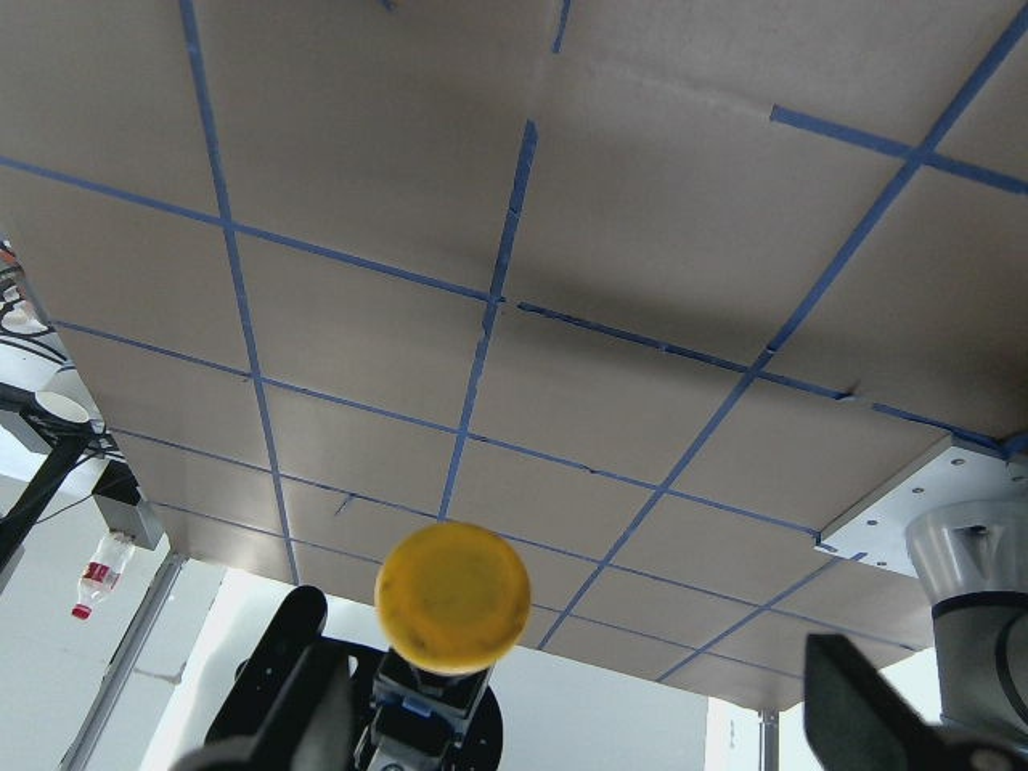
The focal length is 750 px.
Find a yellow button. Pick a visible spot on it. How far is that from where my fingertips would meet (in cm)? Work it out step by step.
Where the fingertips would meet: pixel (572, 654), depth: about 16.0 cm
Yellow button: pixel (452, 587), depth: about 18.3 cm
Ahead = object depth - fingertip depth = 18.3 - 16.0 = 2.3 cm
Right of the fingertips: about -2.8 cm
Down from the fingertips: about -0.8 cm
Distance = sqrt(ahead^2 + right^2 + down^2) = sqrt(2.3^2 + (-2.8)^2 + (-0.8)^2) = 3.7 cm
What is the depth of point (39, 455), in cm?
128.1
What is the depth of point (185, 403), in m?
0.930
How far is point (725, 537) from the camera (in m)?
0.923
